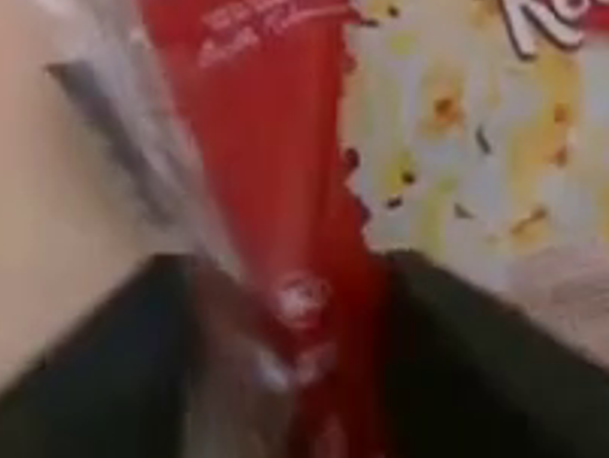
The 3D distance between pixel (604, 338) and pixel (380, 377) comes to 0.023 m.
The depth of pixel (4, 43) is 0.105 m.
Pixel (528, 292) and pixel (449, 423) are 0.020 m apart.
